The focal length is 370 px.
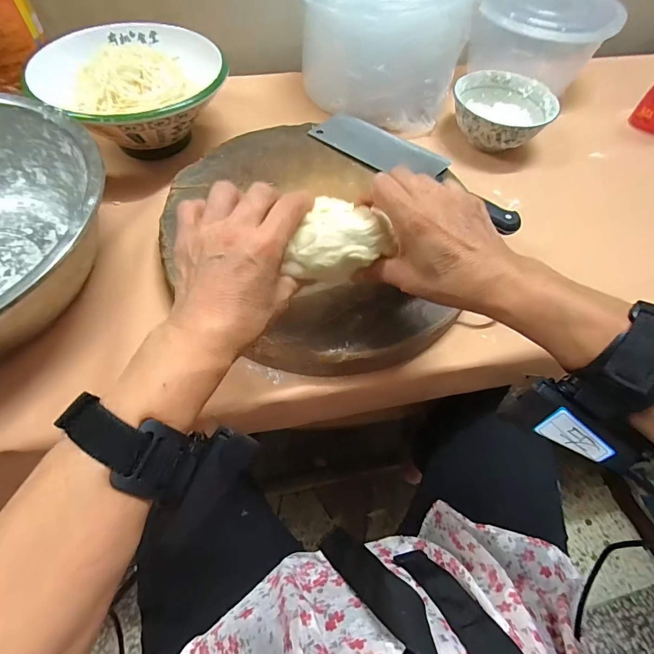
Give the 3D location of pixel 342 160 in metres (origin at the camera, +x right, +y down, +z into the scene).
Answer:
(0.020, -0.213, 0.478)

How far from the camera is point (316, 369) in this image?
1.138 ft

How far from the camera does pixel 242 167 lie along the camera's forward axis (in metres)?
0.463

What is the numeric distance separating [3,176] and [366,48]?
0.492 m

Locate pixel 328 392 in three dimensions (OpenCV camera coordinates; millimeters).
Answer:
(2, 64, 363)

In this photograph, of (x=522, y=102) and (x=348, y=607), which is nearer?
(x=348, y=607)

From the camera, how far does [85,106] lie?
0.445 meters

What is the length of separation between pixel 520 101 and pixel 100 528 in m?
0.729

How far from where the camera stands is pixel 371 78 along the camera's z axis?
1.743ft

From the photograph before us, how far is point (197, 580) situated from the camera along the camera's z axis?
0.401 m

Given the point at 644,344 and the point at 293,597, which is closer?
the point at 644,344

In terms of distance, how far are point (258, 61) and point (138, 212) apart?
0.450m

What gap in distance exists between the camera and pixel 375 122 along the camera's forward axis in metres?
0.570

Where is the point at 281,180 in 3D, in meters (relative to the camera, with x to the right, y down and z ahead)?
(-0.056, -0.182, 0.464)

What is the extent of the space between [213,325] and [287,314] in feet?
0.436

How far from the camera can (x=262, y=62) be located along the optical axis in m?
0.702

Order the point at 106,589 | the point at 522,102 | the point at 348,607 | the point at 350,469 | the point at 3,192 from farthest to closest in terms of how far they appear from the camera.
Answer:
the point at 350,469
the point at 522,102
the point at 3,192
the point at 348,607
the point at 106,589

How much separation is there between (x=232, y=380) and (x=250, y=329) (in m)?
0.143

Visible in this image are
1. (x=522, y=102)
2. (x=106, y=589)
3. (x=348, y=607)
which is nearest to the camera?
(x=106, y=589)

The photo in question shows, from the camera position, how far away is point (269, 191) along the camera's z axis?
25.3 centimetres

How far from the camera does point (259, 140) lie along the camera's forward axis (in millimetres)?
491

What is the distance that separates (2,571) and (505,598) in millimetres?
335
